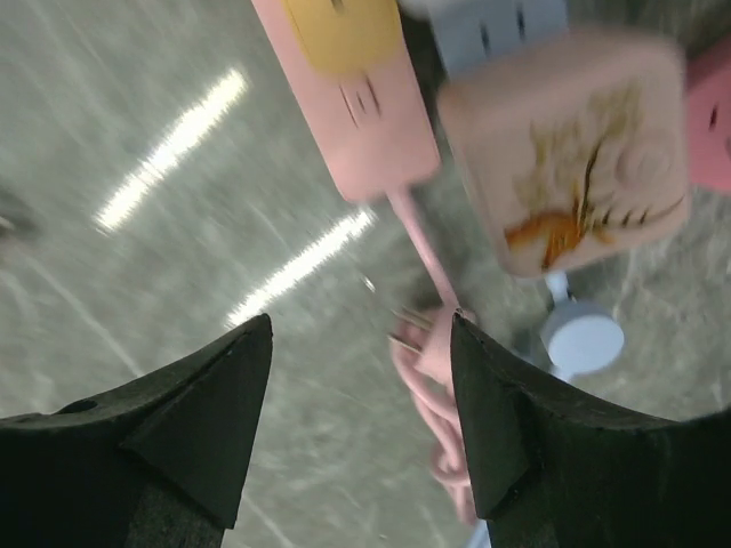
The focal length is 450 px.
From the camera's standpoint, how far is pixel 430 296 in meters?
0.247

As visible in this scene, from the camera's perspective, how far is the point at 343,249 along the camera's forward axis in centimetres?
23.0

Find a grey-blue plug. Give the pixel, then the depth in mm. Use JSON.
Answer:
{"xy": [584, 339], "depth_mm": 219}

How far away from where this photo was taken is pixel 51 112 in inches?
7.53

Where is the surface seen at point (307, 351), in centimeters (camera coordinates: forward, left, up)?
(26.7, 3.9, -4.7)

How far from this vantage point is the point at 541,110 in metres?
0.112

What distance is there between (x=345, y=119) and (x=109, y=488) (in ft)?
0.462

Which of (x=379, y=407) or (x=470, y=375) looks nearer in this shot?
(x=470, y=375)

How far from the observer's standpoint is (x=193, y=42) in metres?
0.178

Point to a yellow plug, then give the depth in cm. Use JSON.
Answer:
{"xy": [340, 25], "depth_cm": 12.7}

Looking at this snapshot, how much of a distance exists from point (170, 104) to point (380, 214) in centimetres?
10.5

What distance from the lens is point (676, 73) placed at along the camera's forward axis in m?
0.109

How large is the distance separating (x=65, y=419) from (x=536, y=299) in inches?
9.02

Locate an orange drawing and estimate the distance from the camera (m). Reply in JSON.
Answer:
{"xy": [571, 150], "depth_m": 0.117}

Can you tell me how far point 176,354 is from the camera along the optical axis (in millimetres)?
266

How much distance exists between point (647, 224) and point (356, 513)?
0.326 metres

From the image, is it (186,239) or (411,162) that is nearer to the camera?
(411,162)

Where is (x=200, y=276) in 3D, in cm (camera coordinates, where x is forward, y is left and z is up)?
(23.7, 9.2, -0.3)

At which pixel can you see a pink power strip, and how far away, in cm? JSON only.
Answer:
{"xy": [363, 109], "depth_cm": 16.7}

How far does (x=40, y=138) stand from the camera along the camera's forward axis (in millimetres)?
197

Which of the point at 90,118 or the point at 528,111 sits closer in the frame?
the point at 528,111
